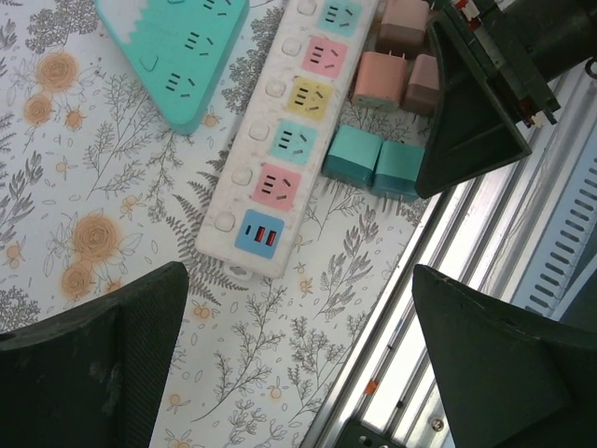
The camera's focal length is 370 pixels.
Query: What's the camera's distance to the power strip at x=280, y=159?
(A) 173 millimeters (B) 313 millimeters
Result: B
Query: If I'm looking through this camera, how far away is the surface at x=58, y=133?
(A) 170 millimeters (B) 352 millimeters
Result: B
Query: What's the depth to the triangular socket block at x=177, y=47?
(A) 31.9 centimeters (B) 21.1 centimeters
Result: A
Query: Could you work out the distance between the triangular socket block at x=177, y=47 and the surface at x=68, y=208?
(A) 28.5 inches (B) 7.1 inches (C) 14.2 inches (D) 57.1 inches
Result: B
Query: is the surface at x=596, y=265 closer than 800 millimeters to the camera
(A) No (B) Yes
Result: B
